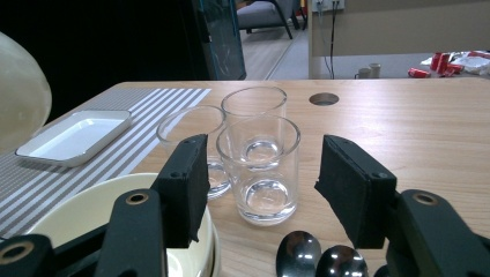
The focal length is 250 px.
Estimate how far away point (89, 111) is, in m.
0.507
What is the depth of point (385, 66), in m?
2.096
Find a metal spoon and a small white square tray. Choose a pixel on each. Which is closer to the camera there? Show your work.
Metal spoon: pixel (299, 248), depth ≈ 19.6 cm
Small white square tray: pixel (68, 143), depth ≈ 44.2 cm
Depths: 19.6 < 44.2
Closer to the camera: metal spoon
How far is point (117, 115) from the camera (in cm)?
48.3
